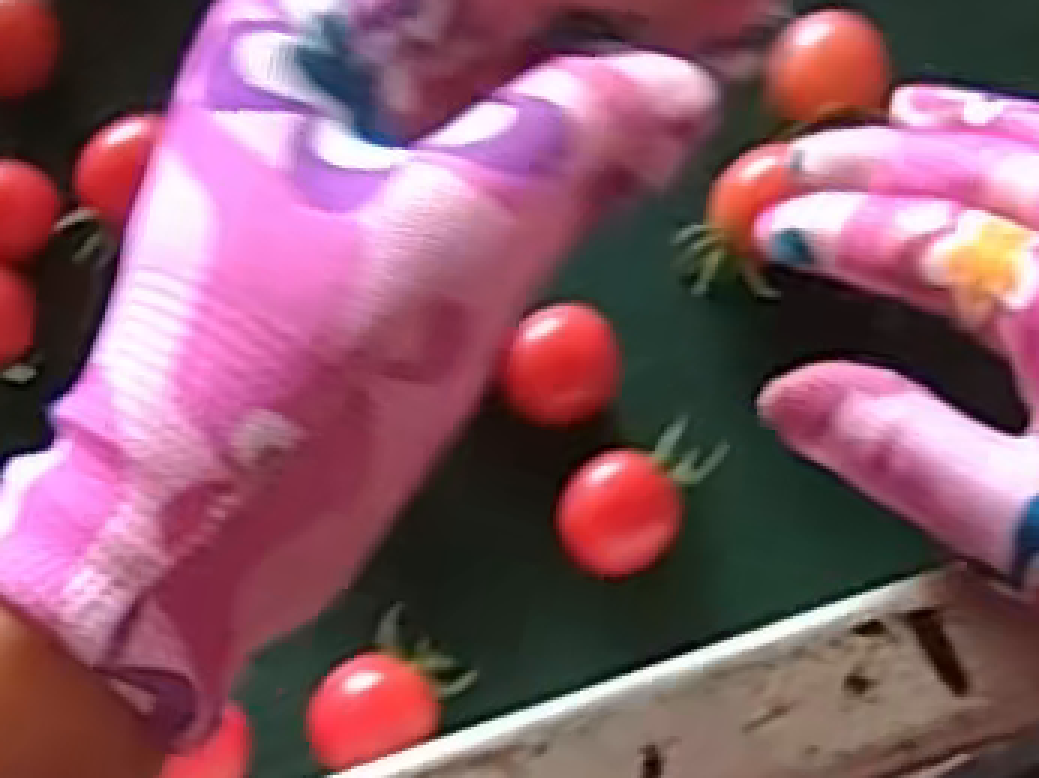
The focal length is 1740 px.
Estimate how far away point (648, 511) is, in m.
0.38
